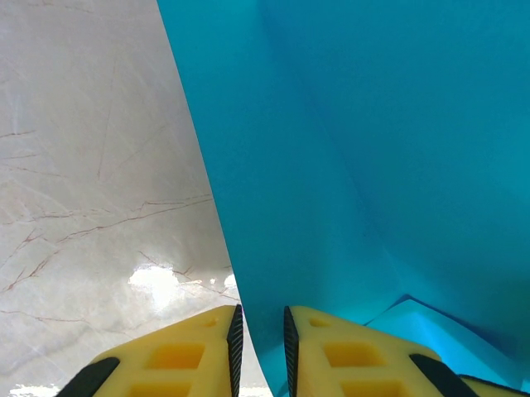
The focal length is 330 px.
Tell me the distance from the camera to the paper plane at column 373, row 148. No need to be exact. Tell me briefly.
9 cm or so.

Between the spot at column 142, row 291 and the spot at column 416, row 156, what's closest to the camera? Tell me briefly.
It's the spot at column 416, row 156.

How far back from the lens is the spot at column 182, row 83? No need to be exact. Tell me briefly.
Its depth is about 9 cm.

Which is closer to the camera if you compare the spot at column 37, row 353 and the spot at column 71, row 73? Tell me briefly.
The spot at column 71, row 73 sits closer.

